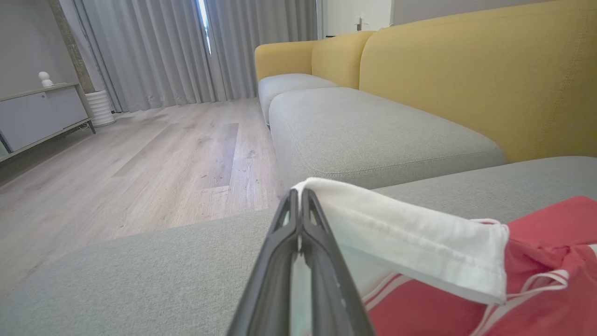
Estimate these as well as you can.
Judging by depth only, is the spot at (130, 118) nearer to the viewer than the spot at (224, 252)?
Nope.
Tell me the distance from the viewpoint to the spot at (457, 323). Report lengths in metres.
~0.16 meters.
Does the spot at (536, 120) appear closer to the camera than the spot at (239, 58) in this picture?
Yep.
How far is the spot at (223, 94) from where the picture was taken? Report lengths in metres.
~3.28 meters.
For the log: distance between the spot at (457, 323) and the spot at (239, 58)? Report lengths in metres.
~3.56 meters.
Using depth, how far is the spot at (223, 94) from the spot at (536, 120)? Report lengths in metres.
~3.38 meters.
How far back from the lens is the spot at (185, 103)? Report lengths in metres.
~3.25 meters.
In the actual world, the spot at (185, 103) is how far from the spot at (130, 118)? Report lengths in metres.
~0.76 meters.
